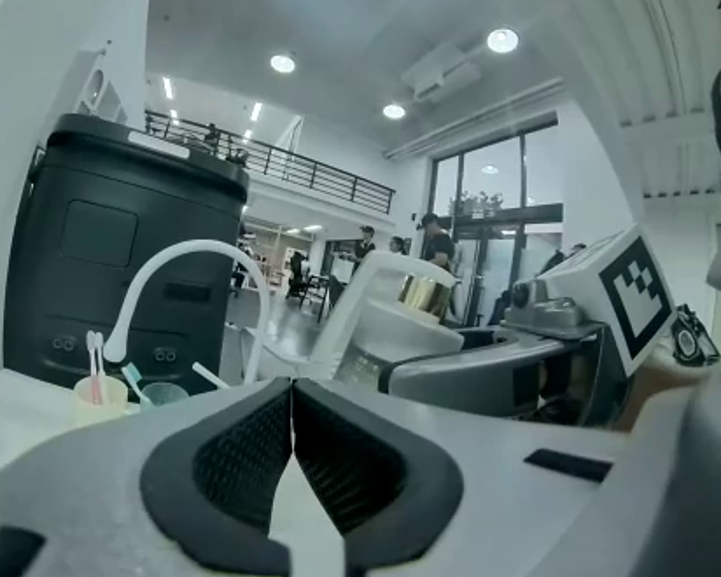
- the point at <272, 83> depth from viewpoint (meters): 4.57
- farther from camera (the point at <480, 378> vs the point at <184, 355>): point at <184, 355>
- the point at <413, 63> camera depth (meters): 4.25
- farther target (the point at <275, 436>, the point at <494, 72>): point at <494, 72>
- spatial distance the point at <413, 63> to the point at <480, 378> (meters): 6.17
